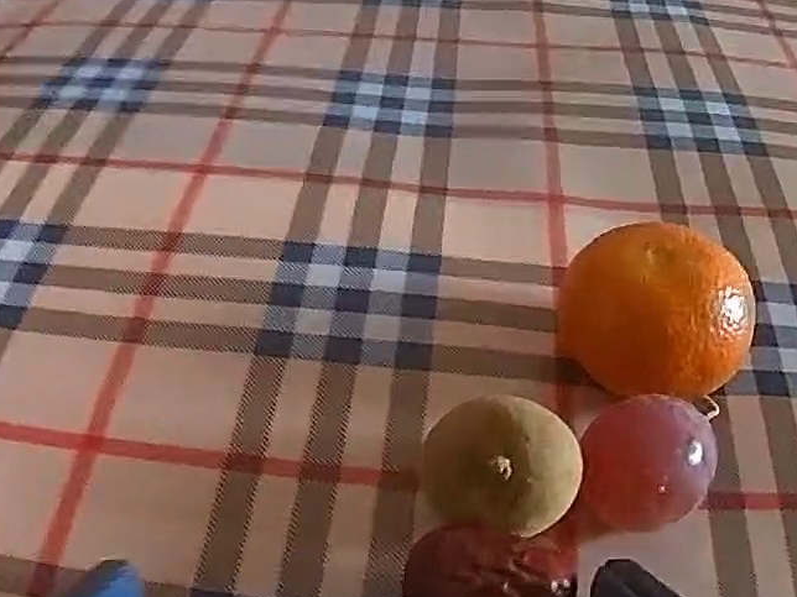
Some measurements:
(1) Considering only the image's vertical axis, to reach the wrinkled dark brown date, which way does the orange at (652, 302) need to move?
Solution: Down
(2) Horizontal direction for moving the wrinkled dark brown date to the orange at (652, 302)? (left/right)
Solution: Right
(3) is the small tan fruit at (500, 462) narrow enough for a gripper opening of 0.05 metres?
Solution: Yes
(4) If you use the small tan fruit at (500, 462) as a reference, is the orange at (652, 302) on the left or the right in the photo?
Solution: Right
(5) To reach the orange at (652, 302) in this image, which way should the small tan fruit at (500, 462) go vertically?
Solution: Up
